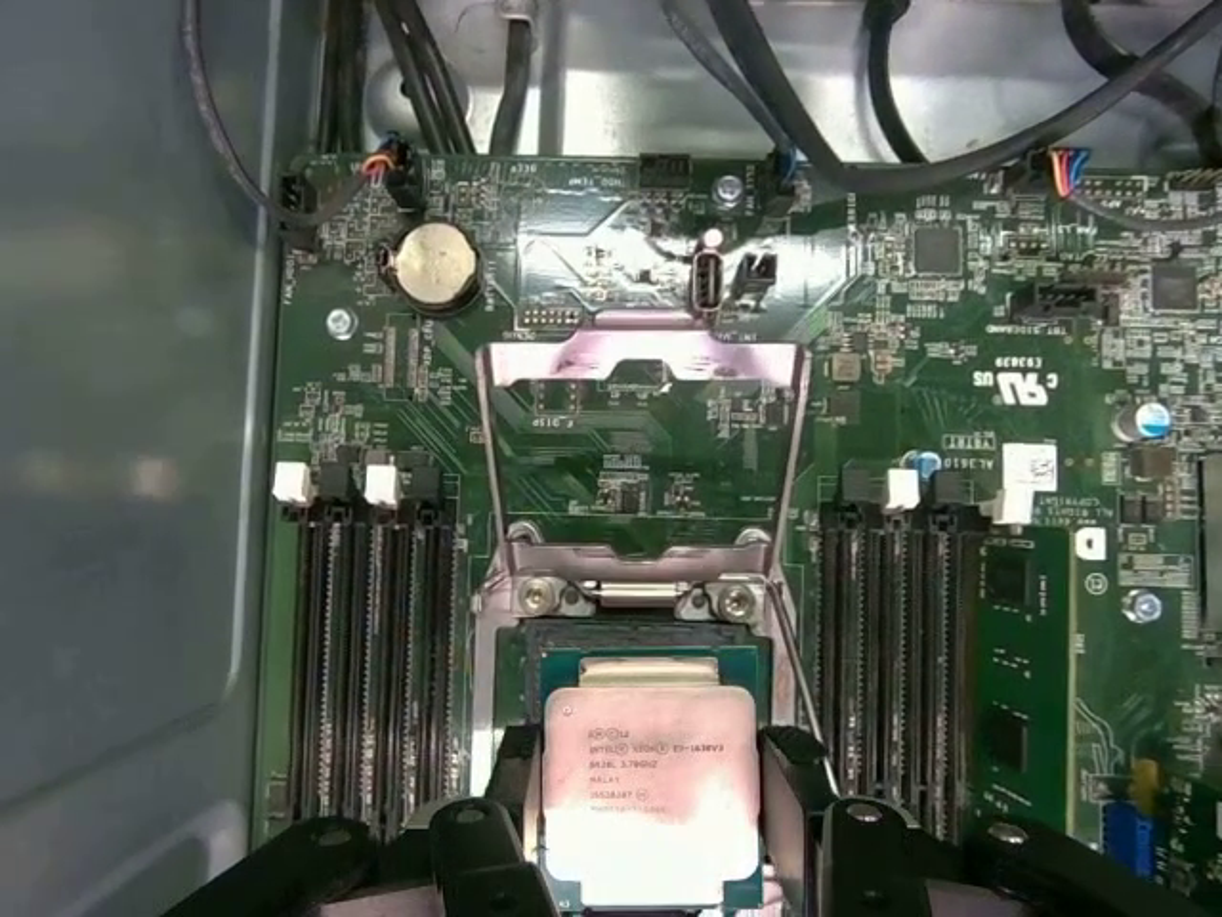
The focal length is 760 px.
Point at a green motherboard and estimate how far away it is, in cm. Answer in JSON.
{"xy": [1007, 635], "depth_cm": 16.2}
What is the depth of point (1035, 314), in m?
0.181
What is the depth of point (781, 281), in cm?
18.6
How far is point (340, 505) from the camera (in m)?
0.176
